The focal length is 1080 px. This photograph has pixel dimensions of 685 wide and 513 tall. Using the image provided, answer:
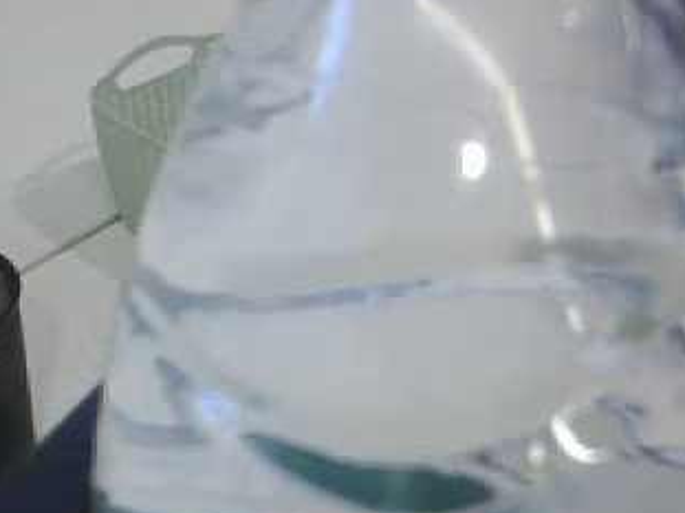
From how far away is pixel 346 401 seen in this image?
0.084 metres

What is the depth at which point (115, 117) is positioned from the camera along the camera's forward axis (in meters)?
0.626

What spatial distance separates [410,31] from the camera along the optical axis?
0.089m

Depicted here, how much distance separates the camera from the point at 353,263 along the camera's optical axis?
8.6cm

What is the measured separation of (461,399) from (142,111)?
24.85 inches

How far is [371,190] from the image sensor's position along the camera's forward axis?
0.287 feet

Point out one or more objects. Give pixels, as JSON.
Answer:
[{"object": "bottle", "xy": [435, 300]}]

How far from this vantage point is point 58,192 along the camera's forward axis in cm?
72.4

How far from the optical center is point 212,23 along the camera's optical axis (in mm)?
958

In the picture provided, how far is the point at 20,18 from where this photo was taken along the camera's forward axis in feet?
3.073

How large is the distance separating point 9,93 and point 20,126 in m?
0.052

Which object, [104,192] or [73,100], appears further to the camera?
[73,100]

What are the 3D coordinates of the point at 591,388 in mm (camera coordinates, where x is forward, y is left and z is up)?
(86, -20, -10)

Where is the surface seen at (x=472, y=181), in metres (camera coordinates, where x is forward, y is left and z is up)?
(0.087, -0.011, 0.006)

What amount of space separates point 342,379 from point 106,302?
57.0cm

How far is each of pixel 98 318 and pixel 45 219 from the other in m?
0.108

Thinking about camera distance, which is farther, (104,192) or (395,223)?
(104,192)
